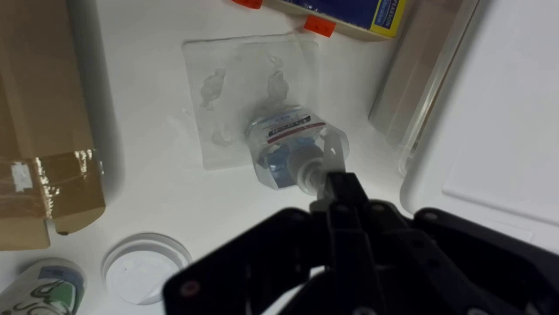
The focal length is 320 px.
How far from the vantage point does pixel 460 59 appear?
0.220 metres

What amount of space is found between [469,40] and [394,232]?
17.9 centimetres

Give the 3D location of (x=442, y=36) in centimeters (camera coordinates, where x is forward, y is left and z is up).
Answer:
(26.6, -13.3, 10.1)

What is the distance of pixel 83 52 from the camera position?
0.278m

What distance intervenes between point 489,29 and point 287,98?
0.174 meters

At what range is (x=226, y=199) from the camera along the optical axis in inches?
13.73

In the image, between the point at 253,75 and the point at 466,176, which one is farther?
the point at 253,75

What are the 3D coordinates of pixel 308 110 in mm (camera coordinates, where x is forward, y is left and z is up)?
(300, -25, 45)

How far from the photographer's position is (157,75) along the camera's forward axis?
0.966 feet

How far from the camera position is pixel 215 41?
293 mm

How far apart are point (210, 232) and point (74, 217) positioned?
0.435 ft

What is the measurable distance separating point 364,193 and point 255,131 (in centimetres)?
16.5

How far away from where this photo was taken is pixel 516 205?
0.850ft

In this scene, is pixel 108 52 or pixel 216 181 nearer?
pixel 108 52

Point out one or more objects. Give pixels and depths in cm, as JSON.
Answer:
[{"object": "bottle", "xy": [283, 131], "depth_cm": 24.5}]

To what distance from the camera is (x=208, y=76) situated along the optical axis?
30.2cm

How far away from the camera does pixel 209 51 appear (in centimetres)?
29.5
